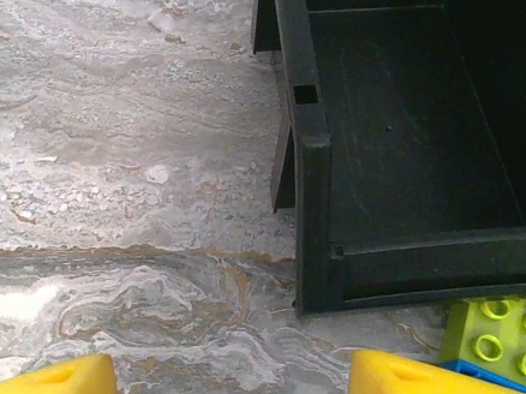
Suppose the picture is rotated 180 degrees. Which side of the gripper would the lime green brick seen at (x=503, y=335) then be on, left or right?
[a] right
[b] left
[b] left
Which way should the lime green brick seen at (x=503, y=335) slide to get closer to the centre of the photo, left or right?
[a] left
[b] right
[a] left
